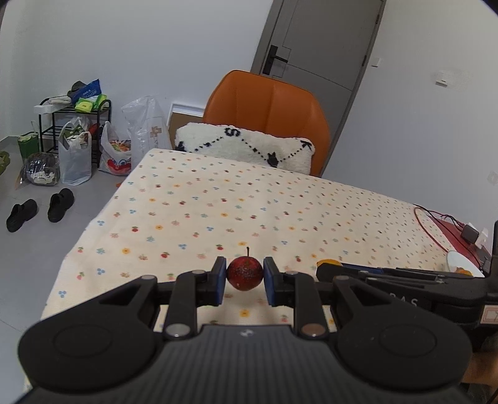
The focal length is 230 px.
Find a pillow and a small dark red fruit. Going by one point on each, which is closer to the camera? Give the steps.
Pillow: at (222, 140), depth ≈ 64.7 cm
Small dark red fruit: at (244, 272), depth ≈ 13.6 cm
Compare the depths: 13.6 < 64.7
Closer to the camera: small dark red fruit
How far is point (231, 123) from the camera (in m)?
0.74
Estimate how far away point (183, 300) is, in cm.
7.8
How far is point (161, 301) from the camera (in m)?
0.09
